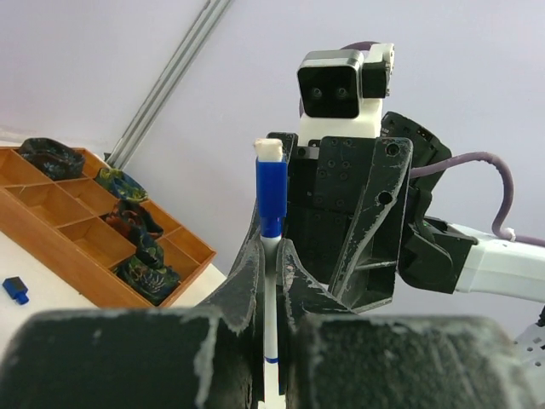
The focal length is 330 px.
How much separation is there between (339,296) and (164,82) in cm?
79.3

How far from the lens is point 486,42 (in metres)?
0.659

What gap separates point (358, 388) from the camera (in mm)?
30

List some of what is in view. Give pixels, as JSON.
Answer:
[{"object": "white pen barrel", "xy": [271, 297]}]

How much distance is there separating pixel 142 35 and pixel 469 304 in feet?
2.905

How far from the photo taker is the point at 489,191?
677mm

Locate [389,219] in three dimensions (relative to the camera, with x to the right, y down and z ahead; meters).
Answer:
(0.069, 0.010, 0.205)

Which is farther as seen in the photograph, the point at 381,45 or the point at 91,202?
the point at 91,202

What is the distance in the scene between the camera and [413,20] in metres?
0.688

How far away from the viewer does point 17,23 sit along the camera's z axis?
50.0 cm

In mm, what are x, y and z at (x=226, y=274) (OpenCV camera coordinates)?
(-123, 172, 805)

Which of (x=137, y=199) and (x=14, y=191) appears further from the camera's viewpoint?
(x=137, y=199)

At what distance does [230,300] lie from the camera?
8.2 centimetres

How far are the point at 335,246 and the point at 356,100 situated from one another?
0.100m

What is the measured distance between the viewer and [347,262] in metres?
0.166

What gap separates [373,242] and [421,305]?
1.954 feet

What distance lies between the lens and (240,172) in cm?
78.5

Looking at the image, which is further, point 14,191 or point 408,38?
point 408,38
